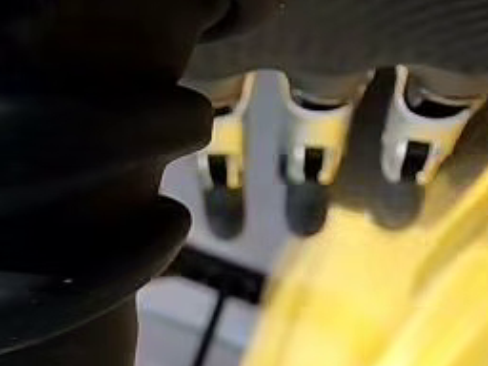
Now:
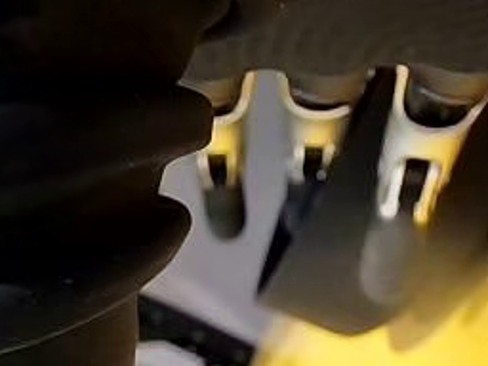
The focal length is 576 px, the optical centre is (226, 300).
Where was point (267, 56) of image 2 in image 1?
on the gripper
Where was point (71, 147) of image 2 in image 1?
on the gripper
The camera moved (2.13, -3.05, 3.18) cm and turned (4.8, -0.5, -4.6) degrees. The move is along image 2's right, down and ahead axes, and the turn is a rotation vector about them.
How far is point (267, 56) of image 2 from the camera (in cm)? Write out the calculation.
Match in image 1: it moves with the camera, so can't triangulate
Depth ~ 9.0 cm
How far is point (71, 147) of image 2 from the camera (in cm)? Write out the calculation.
Match in image 1: it moves with the camera, so can't triangulate
Depth ~ 5.3 cm
